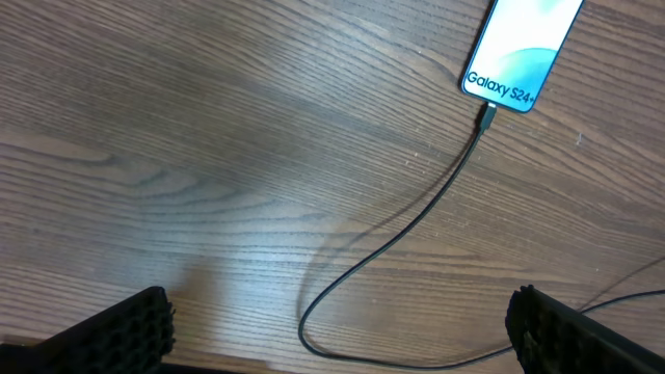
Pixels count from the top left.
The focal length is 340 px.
measured depth of the spot at (529, 107) - 30.0 cm
farther from viewpoint the spot at (602, 255) vs the spot at (246, 295) - the spot at (602, 255)
the spot at (529, 107) ↔ the spot at (144, 358) distance - 33.1 cm
the spot at (356, 74) depth - 27.5 cm
estimated depth of the spot at (329, 258) - 33.2 cm
the spot at (144, 358) vs the spot at (113, 203) farther - the spot at (113, 203)
